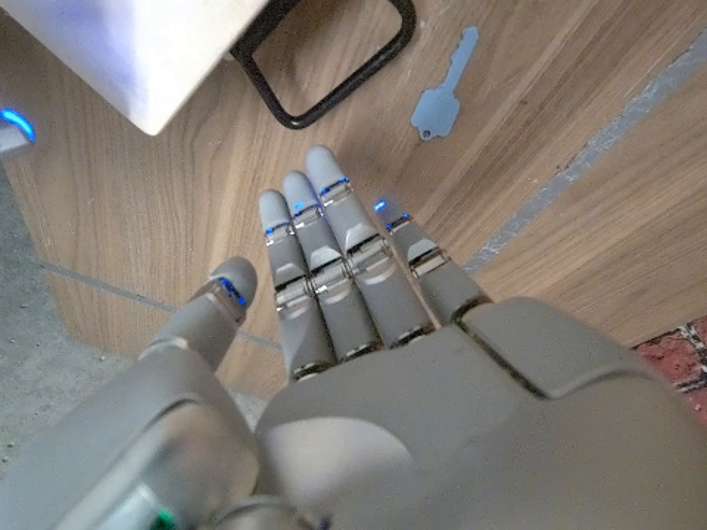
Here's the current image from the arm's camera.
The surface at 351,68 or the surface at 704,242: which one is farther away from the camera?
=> surface at 704,242
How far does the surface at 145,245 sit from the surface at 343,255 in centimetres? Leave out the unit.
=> 39
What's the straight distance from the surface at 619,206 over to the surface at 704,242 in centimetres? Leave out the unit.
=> 9
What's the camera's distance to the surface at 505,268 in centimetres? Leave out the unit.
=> 36
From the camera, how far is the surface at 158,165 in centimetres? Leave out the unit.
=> 33
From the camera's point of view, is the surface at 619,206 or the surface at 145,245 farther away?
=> surface at 145,245
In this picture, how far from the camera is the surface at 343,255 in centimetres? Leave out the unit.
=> 12
